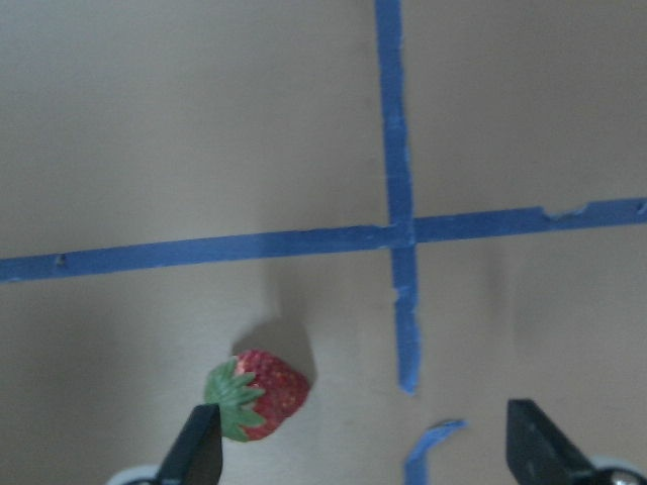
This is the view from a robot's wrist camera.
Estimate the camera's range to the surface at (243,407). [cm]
16.0 cm
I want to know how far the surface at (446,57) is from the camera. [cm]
17.8 cm
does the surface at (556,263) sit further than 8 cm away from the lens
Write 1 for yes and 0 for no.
1
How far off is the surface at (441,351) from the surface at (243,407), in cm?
7.9 cm
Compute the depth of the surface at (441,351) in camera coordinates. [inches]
7.3 in
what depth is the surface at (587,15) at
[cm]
17.4 cm
